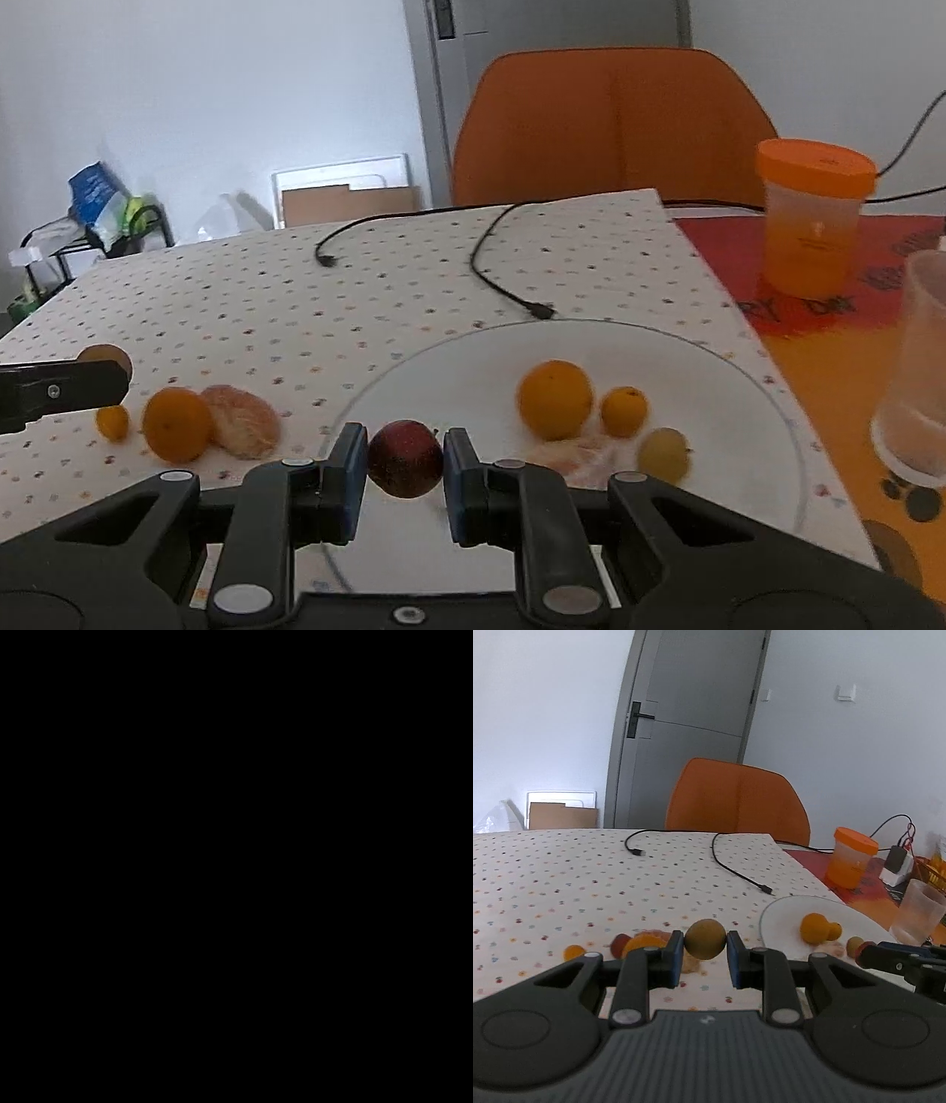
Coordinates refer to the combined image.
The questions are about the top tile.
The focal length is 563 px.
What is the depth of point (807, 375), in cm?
29.0
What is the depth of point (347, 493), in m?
0.096
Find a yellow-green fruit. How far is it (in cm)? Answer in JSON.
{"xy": [665, 452], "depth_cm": 22.6}
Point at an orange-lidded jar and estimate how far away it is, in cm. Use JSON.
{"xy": [813, 217], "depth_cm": 33.3}
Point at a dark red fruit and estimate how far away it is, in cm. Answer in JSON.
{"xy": [406, 458], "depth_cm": 12.5}
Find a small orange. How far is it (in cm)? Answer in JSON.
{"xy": [114, 422], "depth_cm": 32.8}
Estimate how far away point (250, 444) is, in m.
0.303
